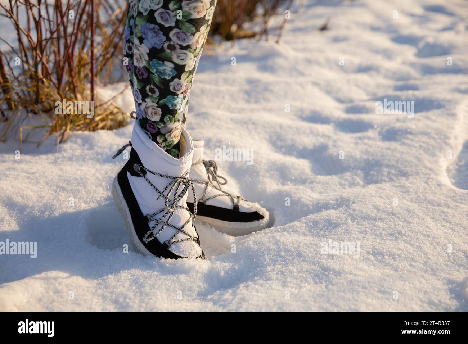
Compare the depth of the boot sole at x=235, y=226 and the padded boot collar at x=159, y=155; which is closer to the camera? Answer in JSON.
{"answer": "padded boot collar"}

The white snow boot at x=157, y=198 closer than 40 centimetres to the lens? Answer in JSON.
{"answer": false}

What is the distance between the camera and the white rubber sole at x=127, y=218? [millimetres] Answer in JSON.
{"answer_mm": 956}

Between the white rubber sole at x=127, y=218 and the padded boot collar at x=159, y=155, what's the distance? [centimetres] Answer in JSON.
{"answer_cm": 15.3}

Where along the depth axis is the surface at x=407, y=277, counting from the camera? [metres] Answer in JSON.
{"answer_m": 0.860}

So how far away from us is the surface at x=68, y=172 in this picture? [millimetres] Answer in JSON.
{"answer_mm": 1129}

